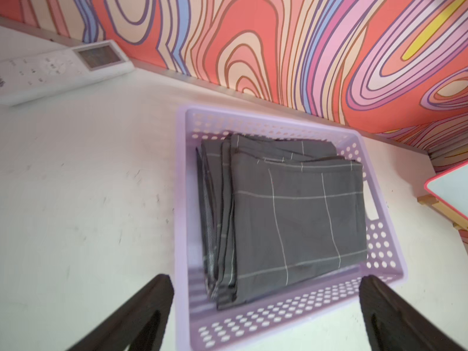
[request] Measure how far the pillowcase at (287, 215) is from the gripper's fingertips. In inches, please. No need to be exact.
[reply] Approximately 8 inches
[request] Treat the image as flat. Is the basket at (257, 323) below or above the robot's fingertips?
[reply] Below
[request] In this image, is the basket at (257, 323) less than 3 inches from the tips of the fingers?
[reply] No
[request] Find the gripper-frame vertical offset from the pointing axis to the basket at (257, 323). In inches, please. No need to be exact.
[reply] 6 inches down
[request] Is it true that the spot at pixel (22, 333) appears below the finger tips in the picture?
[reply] Yes
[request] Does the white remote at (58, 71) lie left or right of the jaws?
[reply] Left
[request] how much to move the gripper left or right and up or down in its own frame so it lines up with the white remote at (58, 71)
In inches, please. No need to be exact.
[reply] 11 inches to the left and 3 inches up
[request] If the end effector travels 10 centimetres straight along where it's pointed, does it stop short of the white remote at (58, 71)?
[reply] Yes
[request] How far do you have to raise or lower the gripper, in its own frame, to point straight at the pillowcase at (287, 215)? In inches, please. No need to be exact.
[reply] 4 inches down
